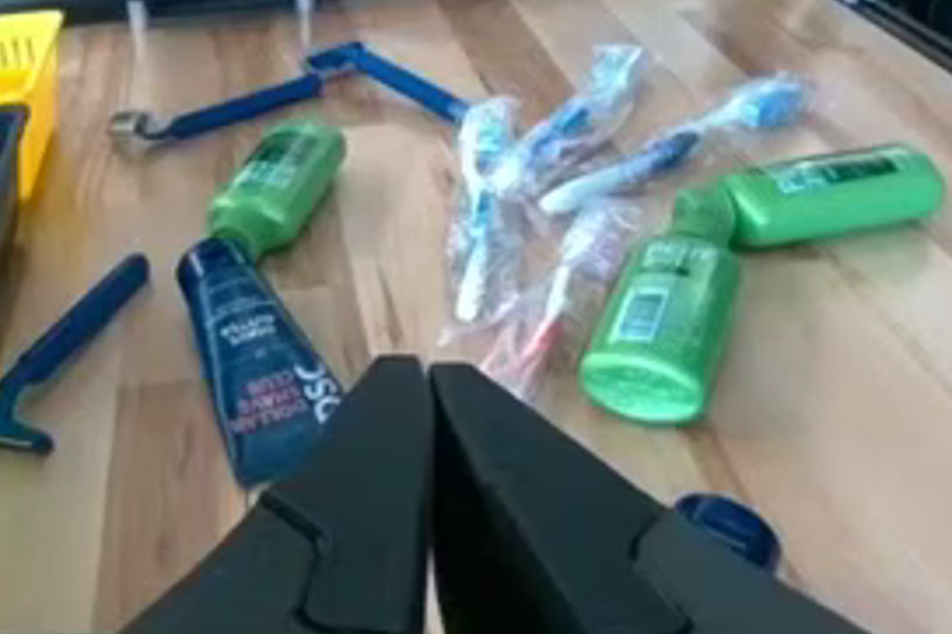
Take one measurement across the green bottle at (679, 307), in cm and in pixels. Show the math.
Actual span ≈ 3.8 cm
Endpoints: (620, 279), (727, 330)
Span in pixels = √((727 - 620)² + (330 - 279)²) = 119 px
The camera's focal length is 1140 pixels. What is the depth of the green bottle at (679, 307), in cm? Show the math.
Depth = focal length × actual span / span in pixels = 1140 × 3.8 / 119 = 36.4 cm
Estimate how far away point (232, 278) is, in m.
0.40
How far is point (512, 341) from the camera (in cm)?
38.8
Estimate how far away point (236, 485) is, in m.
0.34
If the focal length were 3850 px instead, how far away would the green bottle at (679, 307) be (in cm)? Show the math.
Depth = focal length × actual span / span in pixels = 3850 × 3.8 / 119 = 122.9 cm
